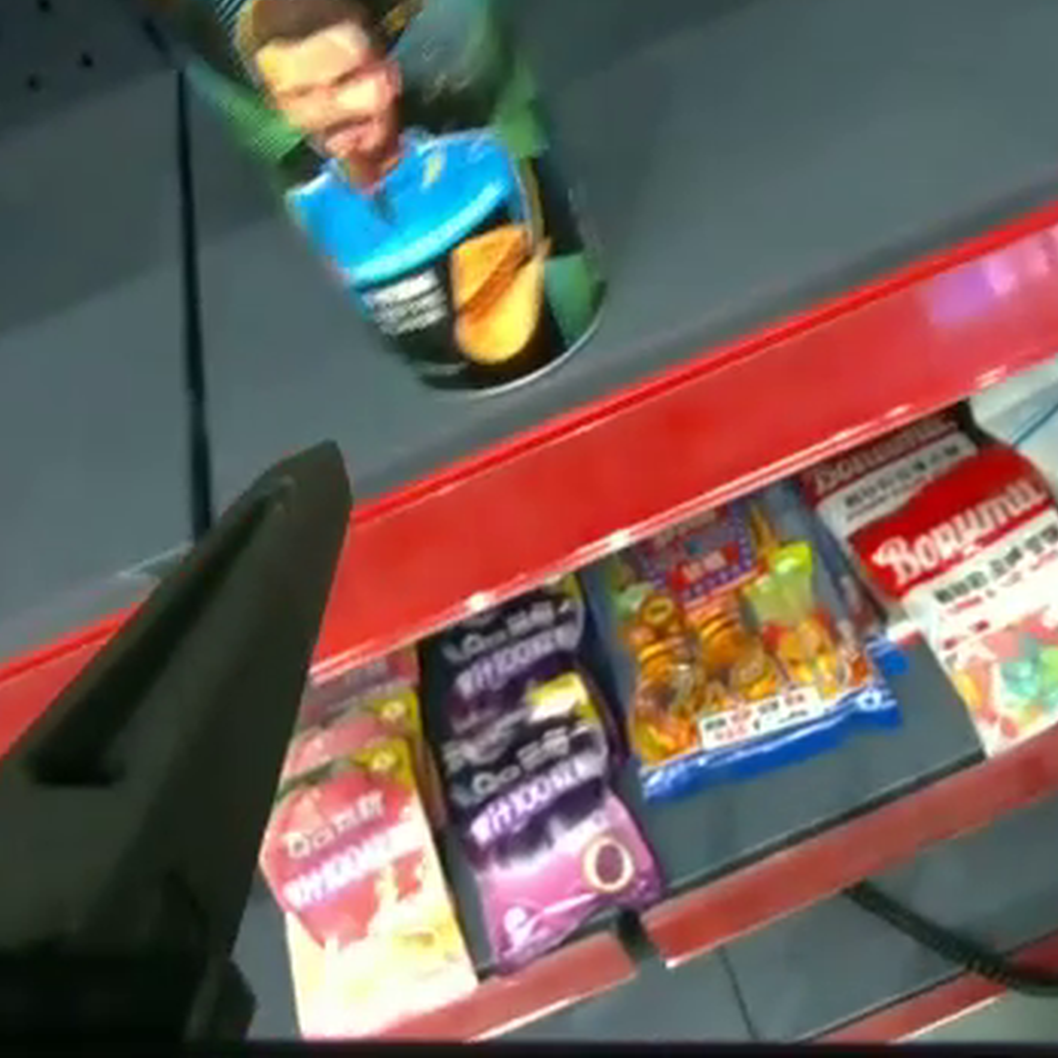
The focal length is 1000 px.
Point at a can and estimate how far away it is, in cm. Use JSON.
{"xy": [357, 71], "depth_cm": 19.4}
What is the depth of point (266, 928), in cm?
64.4
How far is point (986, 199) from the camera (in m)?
0.26
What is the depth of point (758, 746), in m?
0.59
